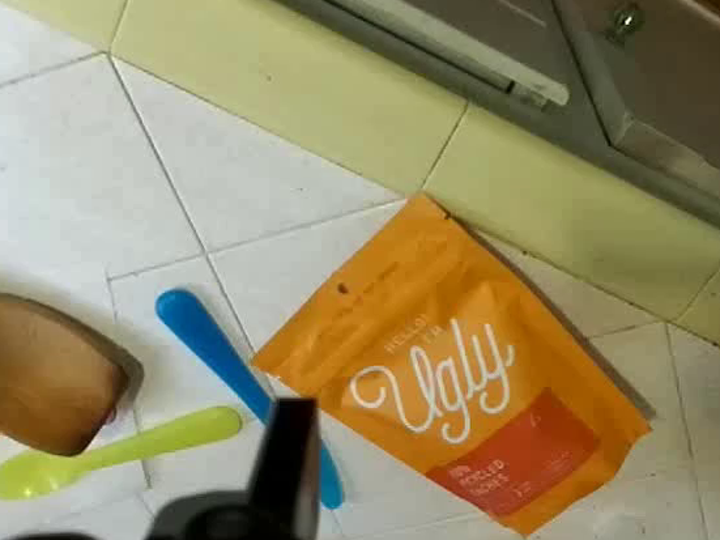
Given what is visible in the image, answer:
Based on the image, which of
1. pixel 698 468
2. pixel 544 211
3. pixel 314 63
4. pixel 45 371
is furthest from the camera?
pixel 698 468

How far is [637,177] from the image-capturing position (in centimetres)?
47.4

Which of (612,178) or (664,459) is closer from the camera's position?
(612,178)

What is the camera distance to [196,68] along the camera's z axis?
440 mm

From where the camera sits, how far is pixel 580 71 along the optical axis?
631mm

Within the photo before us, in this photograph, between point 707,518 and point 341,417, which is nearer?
point 341,417

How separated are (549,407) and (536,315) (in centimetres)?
4.8

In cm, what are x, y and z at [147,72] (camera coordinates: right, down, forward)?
(-9.6, -8.8, 44.4)

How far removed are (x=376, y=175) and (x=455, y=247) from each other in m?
0.052

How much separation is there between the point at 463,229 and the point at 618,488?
0.202m

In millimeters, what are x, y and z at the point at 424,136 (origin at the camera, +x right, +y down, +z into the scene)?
(30, -61, 450)

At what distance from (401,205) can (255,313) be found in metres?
0.100

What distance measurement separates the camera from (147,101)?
0.451 m

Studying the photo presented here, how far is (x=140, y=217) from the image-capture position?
0.481 meters

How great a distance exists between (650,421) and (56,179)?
1.111 ft

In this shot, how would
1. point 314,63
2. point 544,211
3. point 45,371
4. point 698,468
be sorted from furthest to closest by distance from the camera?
point 698,468, point 45,371, point 544,211, point 314,63

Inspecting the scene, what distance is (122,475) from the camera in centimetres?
56.7

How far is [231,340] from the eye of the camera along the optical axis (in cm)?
51.6

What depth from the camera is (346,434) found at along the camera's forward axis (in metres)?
0.546

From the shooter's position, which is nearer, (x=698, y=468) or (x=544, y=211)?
(x=544, y=211)

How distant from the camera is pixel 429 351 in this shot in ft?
1.604

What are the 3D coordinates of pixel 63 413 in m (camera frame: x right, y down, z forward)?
(-0.158, 0.077, 0.514)

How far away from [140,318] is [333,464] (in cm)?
14.2
